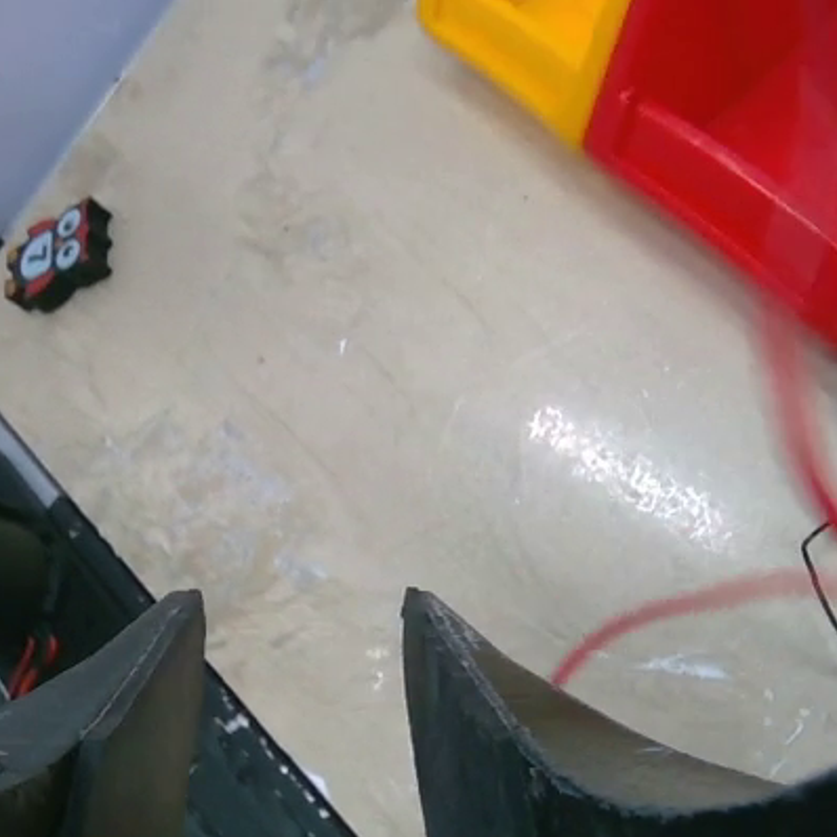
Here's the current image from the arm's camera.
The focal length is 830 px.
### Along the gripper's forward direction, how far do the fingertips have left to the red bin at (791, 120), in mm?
211

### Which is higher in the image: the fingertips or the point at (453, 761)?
the fingertips

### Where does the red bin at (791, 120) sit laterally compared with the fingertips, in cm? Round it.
right: 17

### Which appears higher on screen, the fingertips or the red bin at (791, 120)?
the red bin at (791, 120)

